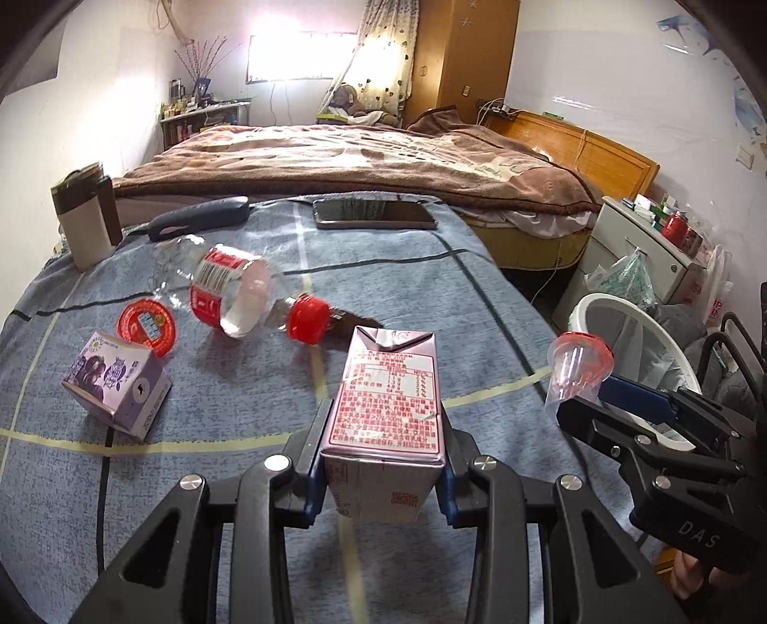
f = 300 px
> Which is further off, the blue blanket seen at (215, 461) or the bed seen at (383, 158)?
the bed
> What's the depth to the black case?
approx. 0.302 m
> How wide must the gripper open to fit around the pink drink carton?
approx. 0.036 m
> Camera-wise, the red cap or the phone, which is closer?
the red cap
